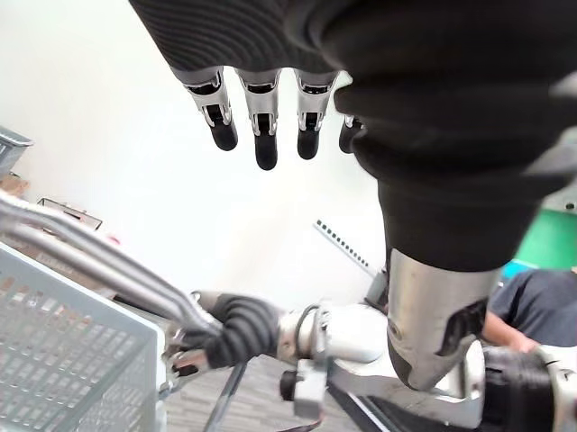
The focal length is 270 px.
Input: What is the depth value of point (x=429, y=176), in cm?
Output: 6.3
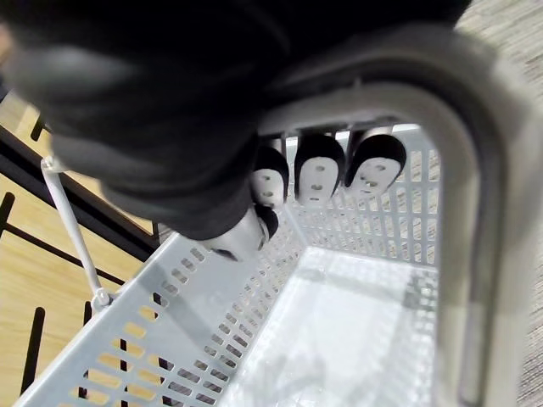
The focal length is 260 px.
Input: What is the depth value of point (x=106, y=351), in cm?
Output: 19.9
